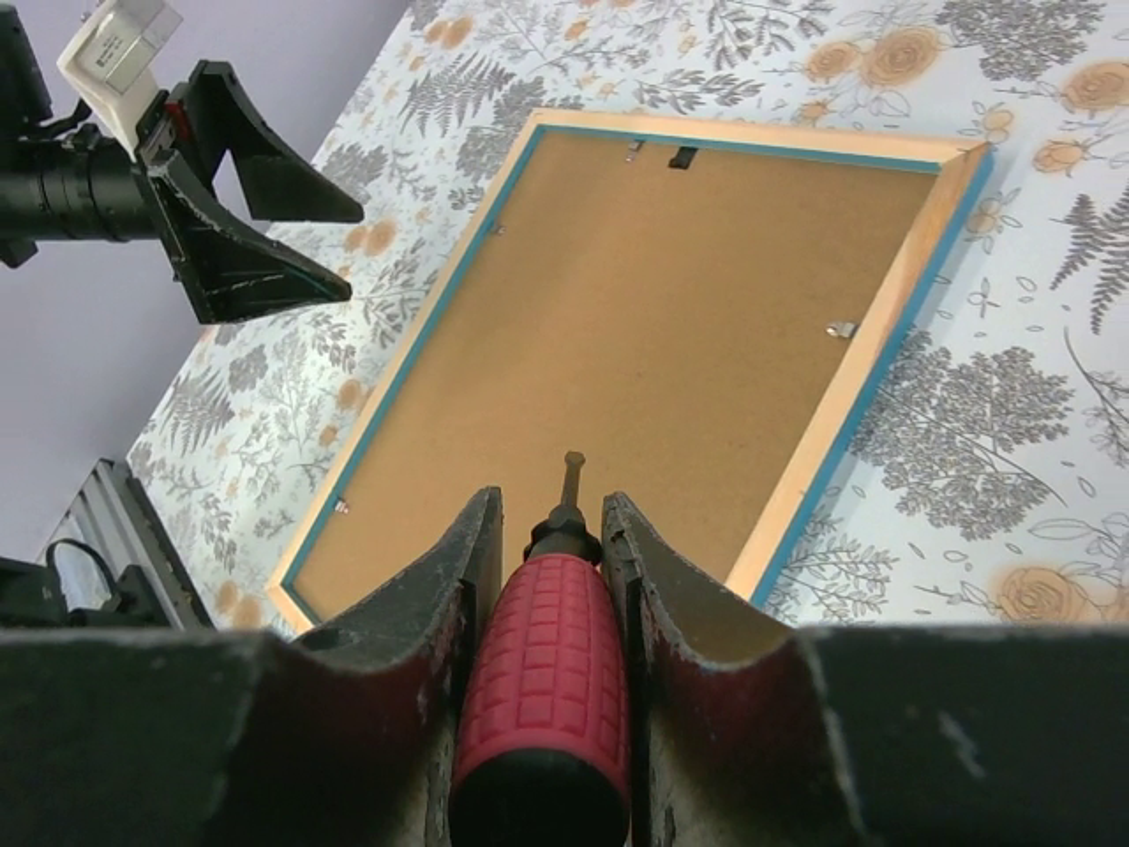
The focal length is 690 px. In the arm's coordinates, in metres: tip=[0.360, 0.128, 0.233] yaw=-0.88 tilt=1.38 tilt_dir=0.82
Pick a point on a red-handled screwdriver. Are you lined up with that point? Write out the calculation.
Red-handled screwdriver: at (538, 777)
Spot straight below the gripper: (555, 509)
Gap right in the image ~ 0.025 m, ignoring height (the point only appears left of the landing spot because of the viewpoint)
Gap up in the image ~ -0.052 m
Image right, in the arm's axes = (cos(yaw), sin(yaw)) = (cos(-0.88), sin(-0.88)) = (0.637, -0.771)
Image up, in the arm's axes = (-sin(yaw), cos(yaw)) = (0.771, 0.637)
Move = gap right * image right + gap up * image up = 0.025 * (0.637, -0.771) + (-0.052) * (0.771, 0.637) = (-0.024, -0.052) m
Target = tip + move = (0.360, 0.128) + (-0.024, -0.052) = (0.336, 0.076) m
Distance to move = sqrt((-0.024)**2 + (-0.052)**2) = 0.057 m
Lined up (within 0.02 m)? 0.057 >= 0.02, so no
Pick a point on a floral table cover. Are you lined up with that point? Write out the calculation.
Floral table cover: at (974, 503)
Spot straight below the gripper: (555, 509)
Gap right in the image ~ 0.081 m
Gap up in the image ~ 0.050 m
Image right, in the arm's axes = (cos(yaw), sin(yaw)) = (cos(-0.88), sin(-0.88)) = (0.637, -0.771)
Image up, in the arm's axes = (-sin(yaw), cos(yaw)) = (0.771, 0.637)
Move = gap right * image right + gap up * image up = 0.081 * (0.637, -0.771) + 0.050 * (0.771, 0.637) = (0.090, -0.031) m
Target = tip + move = (0.360, 0.128) + (0.090, -0.031) = (0.450, 0.097) m
Distance to move = sqrt(0.090**2 + (-0.031)**2) = 0.095 m
Lined up (within 0.02 m)? 0.095 >= 0.02, so no
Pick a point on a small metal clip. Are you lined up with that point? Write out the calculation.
Small metal clip: at (840, 327)
Spot straight below the gripper: (555, 509)
Gap right in the image ~ 0.045 m
Gap up in the image ~ 0.148 m
Image right, in the arm's axes = (cos(yaw), sin(yaw)) = (cos(-0.88), sin(-0.88)) = (0.637, -0.771)
Image up, in the arm's axes = (-sin(yaw), cos(yaw)) = (0.771, 0.637)
Move = gap right * image right + gap up * image up = 0.045 * (0.637, -0.771) + 0.148 * (0.771, 0.637) = (0.143, 0.060) m
Target = tip + move = (0.360, 0.128) + (0.143, 0.060) = (0.503, 0.188) m
Distance to move = sqrt(0.143**2 + 0.060**2) = 0.155 m
Lined up (within 0.02 m)? 0.155 >= 0.02, so no
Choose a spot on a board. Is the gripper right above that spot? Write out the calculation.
Board: at (641, 292)
Spot straight below the gripper: (555, 509)
Gap right in the image ~ -0.064 m, ignoring height (the point only appears right of the landing spot because of the viewpoint)
Gap up in the image ~ 0.215 m
Image right, in the arm's axes = (cos(yaw), sin(yaw)) = (cos(-0.88), sin(-0.88)) = (0.637, -0.771)
Image up, in the arm's axes = (-sin(yaw), cos(yaw)) = (0.771, 0.637)
Move = gap right * image right + gap up * image up = -0.064 * (0.637, -0.771) + 0.215 * (0.771, 0.637) = (0.125, 0.186) m
Target = tip + move = (0.360, 0.128) + (0.125, 0.186) = (0.485, 0.314) m
Distance to move = sqrt(0.125**2 + 0.186**2) = 0.224 m
Lined up (within 0.02 m)? 0.224 >= 0.02, so no
